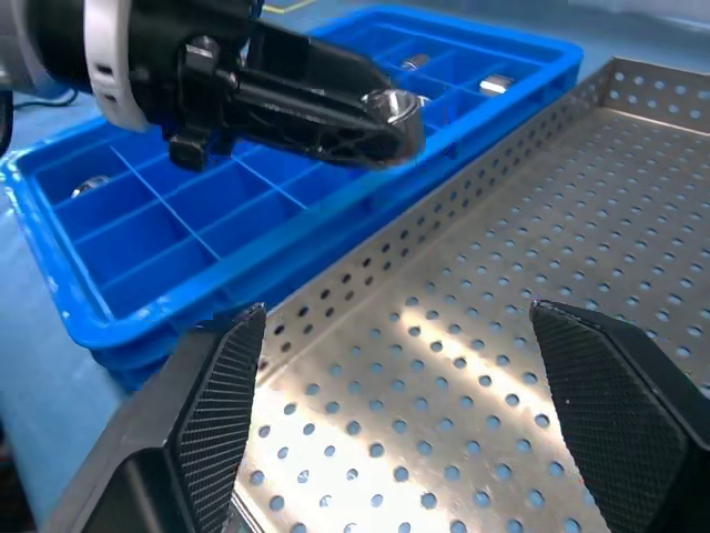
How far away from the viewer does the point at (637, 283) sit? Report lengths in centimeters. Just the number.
24.8

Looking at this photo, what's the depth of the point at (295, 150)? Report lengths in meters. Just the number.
0.174

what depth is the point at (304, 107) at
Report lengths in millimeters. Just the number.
161

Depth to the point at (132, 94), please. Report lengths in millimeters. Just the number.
160

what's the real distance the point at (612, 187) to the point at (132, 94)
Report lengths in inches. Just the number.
12.0

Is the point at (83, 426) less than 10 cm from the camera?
No.

